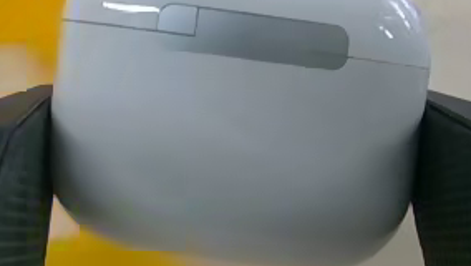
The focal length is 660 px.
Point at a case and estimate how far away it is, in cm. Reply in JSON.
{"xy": [236, 100], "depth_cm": 8.6}
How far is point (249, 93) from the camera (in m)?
0.086
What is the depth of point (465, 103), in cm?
9.0
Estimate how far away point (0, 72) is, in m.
0.269
